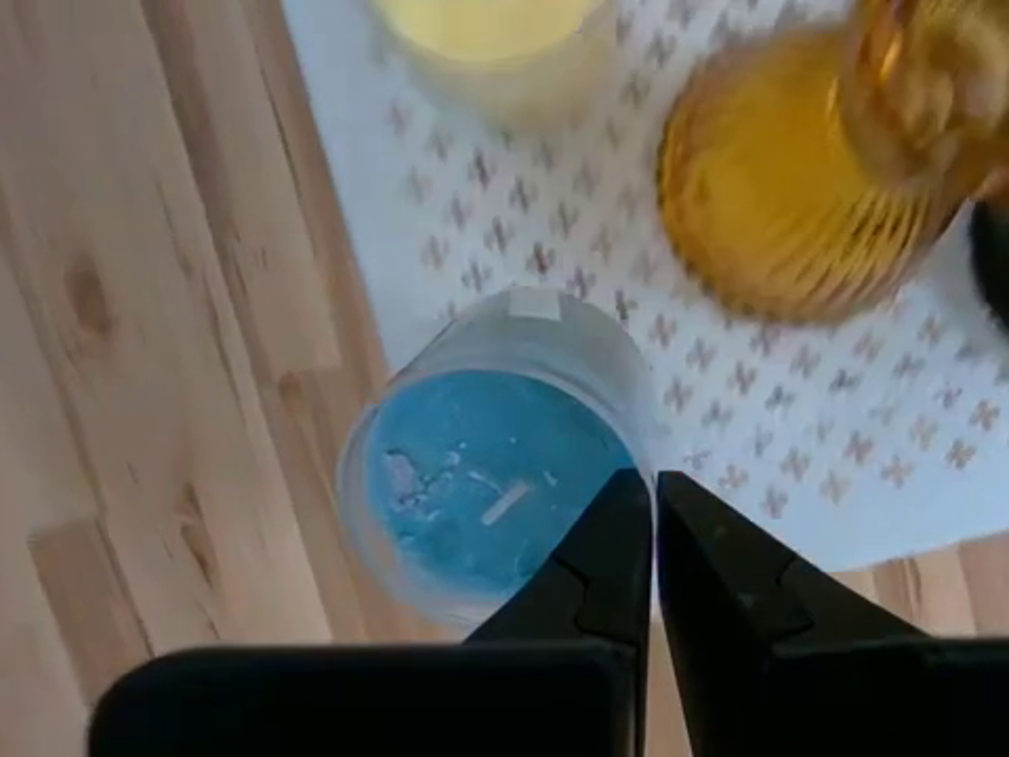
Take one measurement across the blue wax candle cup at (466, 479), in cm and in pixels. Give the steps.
True size ≈ 3.7 cm
Edge pixels: (397, 555), (552, 386)
Apparent size = √((552 − 397)² + (555 − 386)²) = 229 px
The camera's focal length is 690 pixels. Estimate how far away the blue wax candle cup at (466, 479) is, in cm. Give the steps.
Distance from the camera = focal length × true size ÷ apparent size = 690 × 3.7 ÷ 229 = 11.1 cm
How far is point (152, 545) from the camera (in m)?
0.336
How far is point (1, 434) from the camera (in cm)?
32.8
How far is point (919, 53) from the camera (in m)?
0.084
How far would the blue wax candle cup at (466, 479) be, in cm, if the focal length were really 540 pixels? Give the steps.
Distance from the camera = focal length × true size ÷ apparent size = 540 × 3.7 ÷ 229 = 8.7 cm
